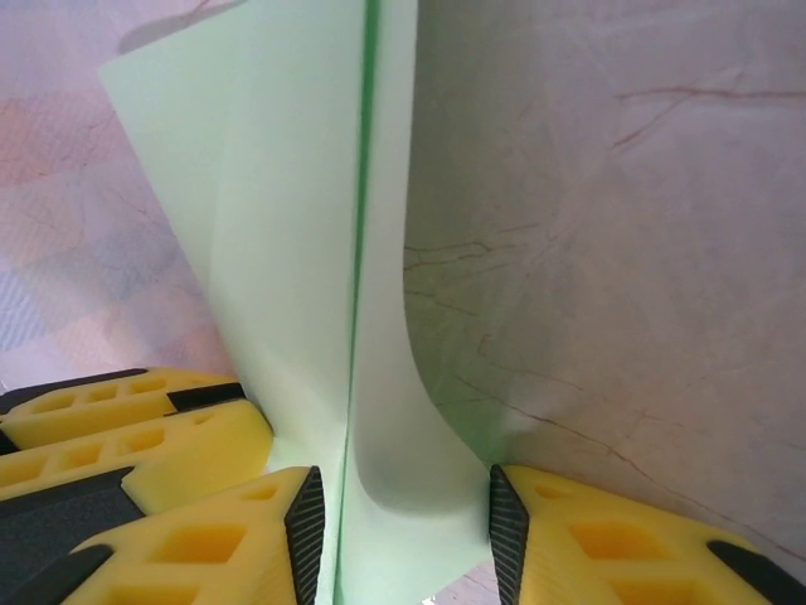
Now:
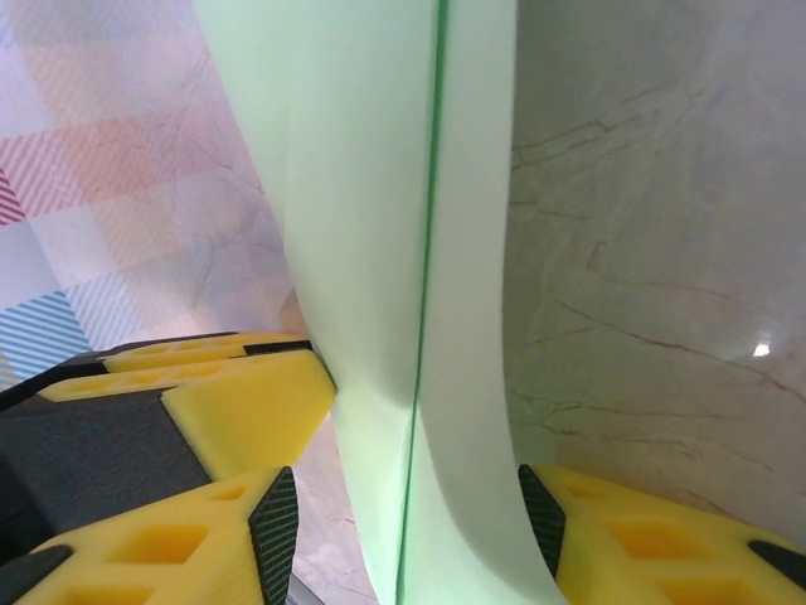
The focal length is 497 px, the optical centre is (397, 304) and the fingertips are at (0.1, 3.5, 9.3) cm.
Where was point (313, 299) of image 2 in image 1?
[246, 354]
